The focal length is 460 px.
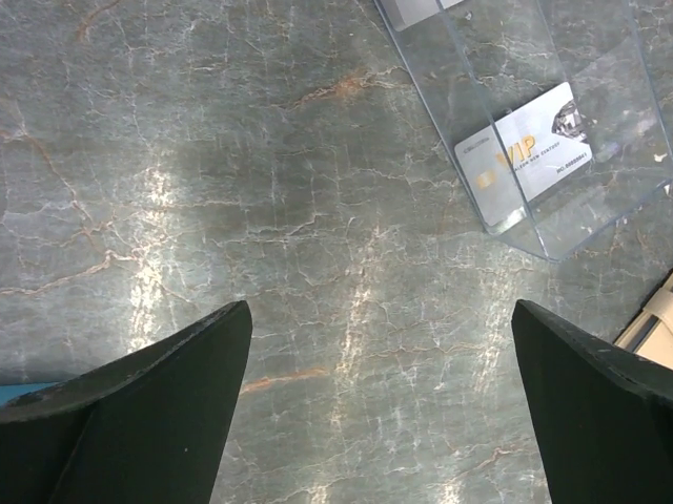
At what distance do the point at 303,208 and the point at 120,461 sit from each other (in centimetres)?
18.8

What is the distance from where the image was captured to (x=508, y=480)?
33.8 cm

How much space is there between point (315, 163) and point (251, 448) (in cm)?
17.8

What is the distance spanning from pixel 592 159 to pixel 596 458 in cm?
26.0

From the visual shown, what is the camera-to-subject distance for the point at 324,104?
24.8 centimetres

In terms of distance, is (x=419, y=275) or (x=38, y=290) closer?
(x=38, y=290)

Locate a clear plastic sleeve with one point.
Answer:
(491, 63)

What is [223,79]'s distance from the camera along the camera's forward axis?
9.28 inches

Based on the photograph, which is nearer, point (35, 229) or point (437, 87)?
point (35, 229)

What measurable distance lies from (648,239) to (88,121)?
364 mm

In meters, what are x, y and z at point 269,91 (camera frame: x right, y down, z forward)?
(-0.034, -0.083, 0.241)

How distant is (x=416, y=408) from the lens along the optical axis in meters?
0.30

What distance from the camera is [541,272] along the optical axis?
302 mm

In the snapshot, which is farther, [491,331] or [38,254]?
[491,331]

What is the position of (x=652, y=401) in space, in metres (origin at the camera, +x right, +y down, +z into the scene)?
(0.051, 0.024, 0.067)

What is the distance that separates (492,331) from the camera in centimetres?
30.4

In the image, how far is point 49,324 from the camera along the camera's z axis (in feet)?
0.81

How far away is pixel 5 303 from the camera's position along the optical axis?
0.785 feet
